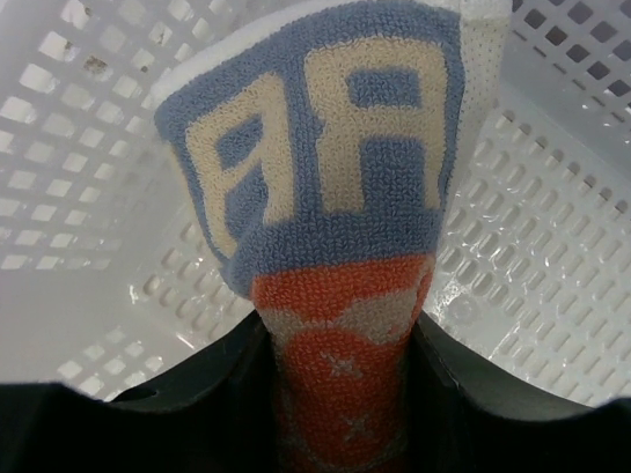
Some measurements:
The basket at <567, 260> has a depth from the camera of 0.21 metres.
By my estimate, the patterned towel at <324, 179> is 0.10 metres from the camera.
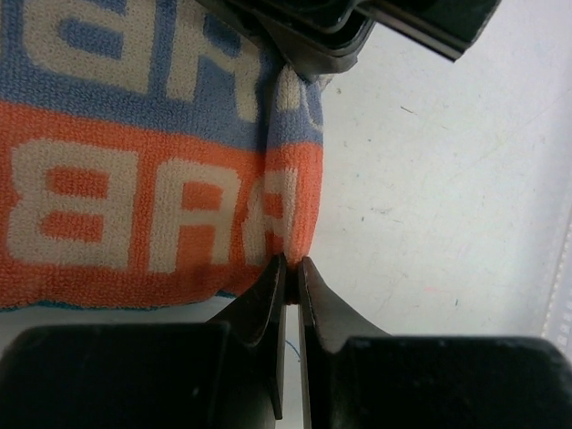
The spot at <282, 242> has a depth from the camera of 0.15 metres.
By my estimate, the patterned towel at <132, 178> is 0.13 metres from the camera.
